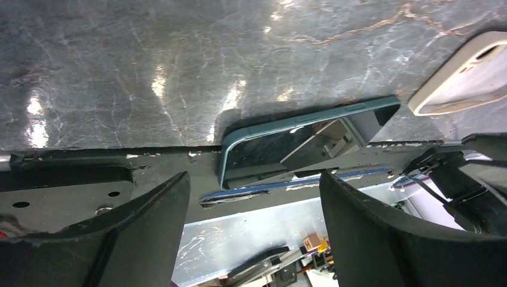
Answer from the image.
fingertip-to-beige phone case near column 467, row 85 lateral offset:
right: 190 mm
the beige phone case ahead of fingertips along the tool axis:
105 mm
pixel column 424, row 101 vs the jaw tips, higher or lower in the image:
higher
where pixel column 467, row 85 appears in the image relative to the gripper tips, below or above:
above
